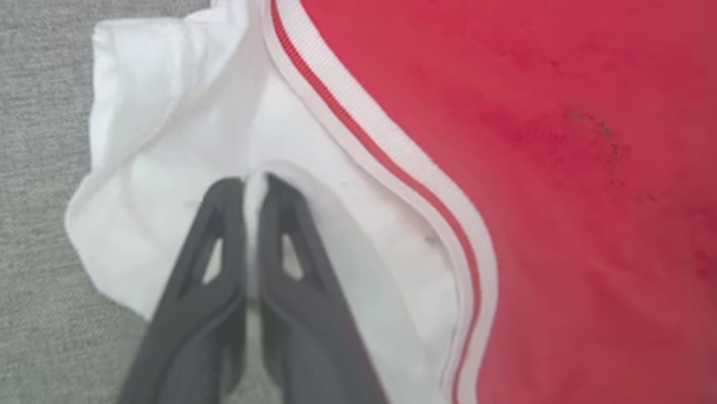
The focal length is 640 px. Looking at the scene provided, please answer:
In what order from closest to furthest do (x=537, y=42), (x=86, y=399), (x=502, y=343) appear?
(x=86, y=399), (x=502, y=343), (x=537, y=42)

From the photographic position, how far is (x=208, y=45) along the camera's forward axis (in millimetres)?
156

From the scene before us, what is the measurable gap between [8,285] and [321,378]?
0.112 metres

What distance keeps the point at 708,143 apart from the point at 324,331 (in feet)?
0.598

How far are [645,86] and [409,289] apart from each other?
111 millimetres

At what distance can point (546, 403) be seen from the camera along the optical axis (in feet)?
0.584

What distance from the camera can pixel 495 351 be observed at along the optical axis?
176mm

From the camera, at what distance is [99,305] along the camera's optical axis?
0.504 ft

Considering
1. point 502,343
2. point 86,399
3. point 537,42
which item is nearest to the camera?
point 86,399

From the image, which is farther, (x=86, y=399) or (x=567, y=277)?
(x=567, y=277)

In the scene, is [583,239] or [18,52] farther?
[583,239]

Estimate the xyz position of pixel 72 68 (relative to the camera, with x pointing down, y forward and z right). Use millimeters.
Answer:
(-36, 162, -77)

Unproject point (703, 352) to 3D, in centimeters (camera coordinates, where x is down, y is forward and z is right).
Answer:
(4.2, 19.6, 9.7)

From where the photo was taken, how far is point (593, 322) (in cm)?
18.5

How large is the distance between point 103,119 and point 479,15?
4.84 inches

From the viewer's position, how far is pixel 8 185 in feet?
0.495

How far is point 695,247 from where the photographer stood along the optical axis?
20.6 cm

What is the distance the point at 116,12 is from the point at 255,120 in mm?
51

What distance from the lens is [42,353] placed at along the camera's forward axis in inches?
5.82

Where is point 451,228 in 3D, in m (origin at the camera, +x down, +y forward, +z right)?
(0.006, 0.167, 0.023)

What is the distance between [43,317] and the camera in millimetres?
149

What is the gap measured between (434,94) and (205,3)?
0.072 metres
